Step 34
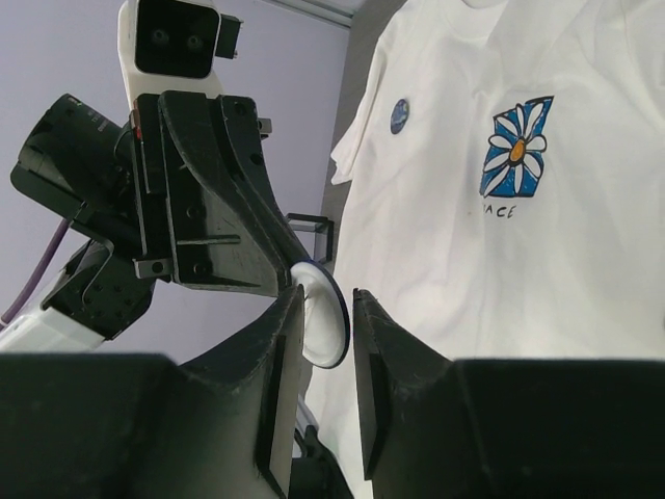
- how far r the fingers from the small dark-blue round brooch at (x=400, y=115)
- 402 mm.
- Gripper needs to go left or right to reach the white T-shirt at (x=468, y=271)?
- Right.
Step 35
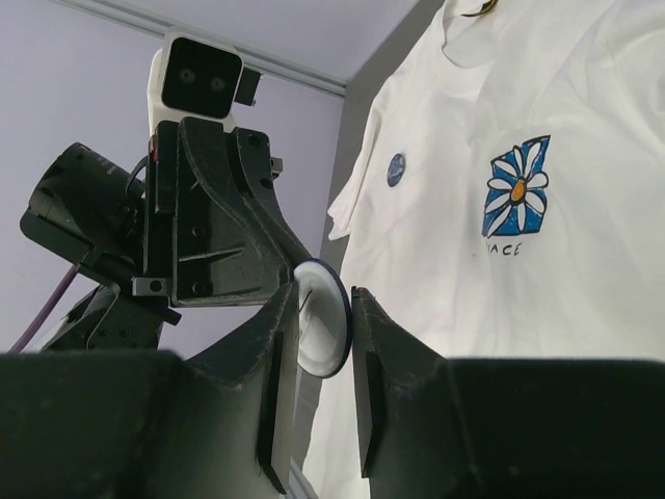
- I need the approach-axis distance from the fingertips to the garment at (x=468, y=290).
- 115 mm.
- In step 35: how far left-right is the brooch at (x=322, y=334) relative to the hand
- 1 mm to the left.
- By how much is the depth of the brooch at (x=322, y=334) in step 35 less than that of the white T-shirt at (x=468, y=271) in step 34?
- 202 mm.
